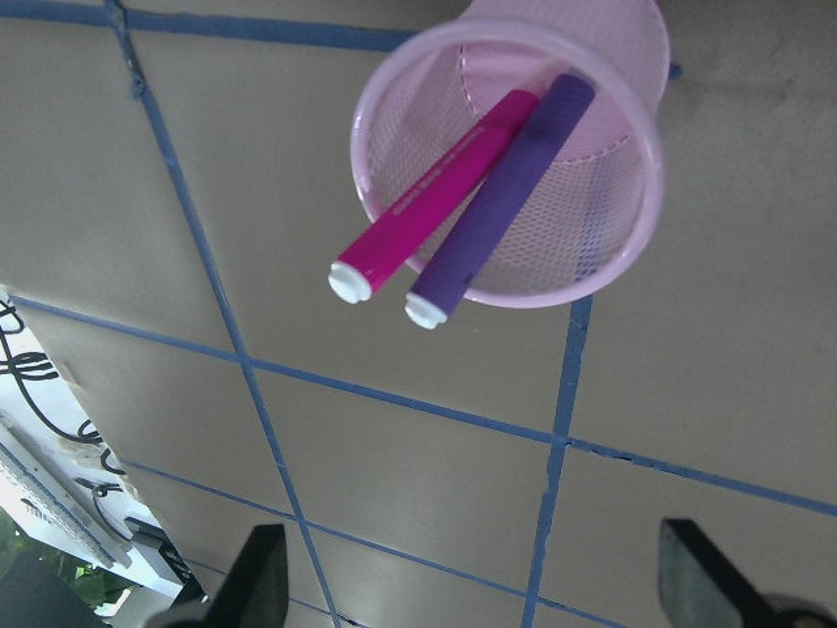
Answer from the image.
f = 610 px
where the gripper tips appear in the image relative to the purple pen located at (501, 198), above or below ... below
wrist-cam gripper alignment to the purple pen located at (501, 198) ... right by 9 millimetres, then up by 88 millimetres
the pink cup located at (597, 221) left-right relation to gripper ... right
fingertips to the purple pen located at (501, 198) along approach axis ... 11 millimetres
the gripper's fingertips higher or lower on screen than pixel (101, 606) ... higher
